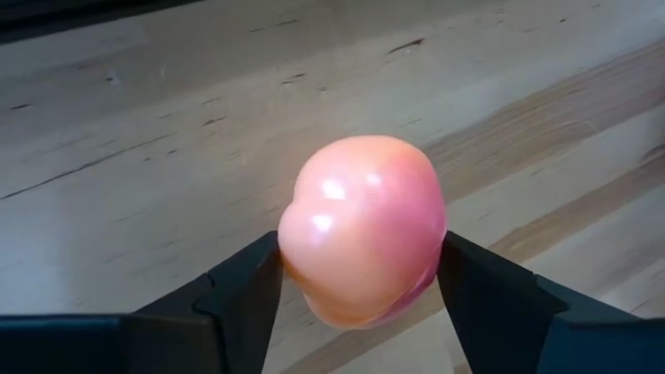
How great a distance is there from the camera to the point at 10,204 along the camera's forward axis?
0.305 ft

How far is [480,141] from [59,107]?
0.148m

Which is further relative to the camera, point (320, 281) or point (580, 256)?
point (580, 256)

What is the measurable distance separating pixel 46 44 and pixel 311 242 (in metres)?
0.091

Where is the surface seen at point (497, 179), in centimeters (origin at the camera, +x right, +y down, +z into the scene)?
(7.1, -0.5, 14.7)

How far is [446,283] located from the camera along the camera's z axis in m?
0.097

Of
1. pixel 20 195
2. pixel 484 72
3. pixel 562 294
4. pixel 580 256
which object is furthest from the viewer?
pixel 580 256

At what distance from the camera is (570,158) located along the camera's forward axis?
160 mm

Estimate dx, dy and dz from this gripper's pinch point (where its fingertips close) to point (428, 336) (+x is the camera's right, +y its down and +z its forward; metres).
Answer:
(0.030, 0.044, 0.035)

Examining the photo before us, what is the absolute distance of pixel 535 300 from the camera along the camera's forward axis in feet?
0.208

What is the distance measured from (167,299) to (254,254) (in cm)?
2.6

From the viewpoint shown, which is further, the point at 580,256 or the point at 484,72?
the point at 580,256

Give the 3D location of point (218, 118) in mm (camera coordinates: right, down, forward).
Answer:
(-38, -23, 108)

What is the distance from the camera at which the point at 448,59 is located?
133 millimetres

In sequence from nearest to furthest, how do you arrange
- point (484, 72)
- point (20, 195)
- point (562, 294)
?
point (562, 294) → point (20, 195) → point (484, 72)

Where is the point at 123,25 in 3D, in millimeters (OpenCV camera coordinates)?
(-62, -48, 97)

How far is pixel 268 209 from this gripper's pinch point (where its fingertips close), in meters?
0.036

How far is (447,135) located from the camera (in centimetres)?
13.7

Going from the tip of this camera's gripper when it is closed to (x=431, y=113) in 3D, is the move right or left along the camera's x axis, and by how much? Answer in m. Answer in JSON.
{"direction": "right", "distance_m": 0.028}

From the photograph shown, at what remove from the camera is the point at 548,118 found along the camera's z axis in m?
0.153

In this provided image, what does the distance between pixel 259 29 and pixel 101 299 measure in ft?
0.324

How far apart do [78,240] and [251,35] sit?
0.270ft

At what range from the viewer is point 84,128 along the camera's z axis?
0.097 m

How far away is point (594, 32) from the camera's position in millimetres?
156

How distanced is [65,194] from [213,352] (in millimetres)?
75

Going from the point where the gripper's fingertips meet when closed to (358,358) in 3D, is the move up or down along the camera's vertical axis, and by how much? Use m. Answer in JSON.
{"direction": "down", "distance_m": 0.049}

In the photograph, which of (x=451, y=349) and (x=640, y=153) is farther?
(x=640, y=153)
